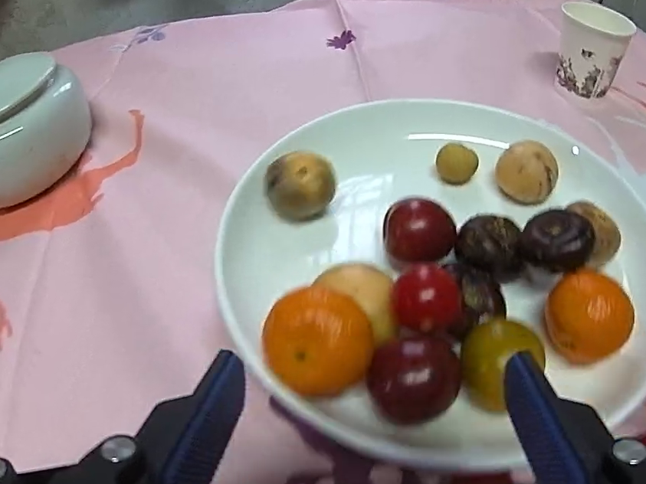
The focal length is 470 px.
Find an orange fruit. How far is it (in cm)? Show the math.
Position in the image: (315, 334)
Endpoints: (309, 286), (327, 395)
Apparent span = √((327 - 309)² + (395 - 286)²) = 110 px
Physical span ≈ 4.4 cm
Distance = focal length × physical span / apparent span = 470 × 4.4 / 110 = 18.8 cm
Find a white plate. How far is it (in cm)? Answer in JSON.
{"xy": [382, 147], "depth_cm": 32.0}
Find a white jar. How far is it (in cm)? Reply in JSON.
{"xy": [17, 126], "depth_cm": 25.9}
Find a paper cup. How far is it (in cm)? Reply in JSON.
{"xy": [595, 36], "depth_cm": 34.3}
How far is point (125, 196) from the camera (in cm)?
29.6
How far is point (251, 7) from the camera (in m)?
0.899
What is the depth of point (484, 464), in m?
0.161
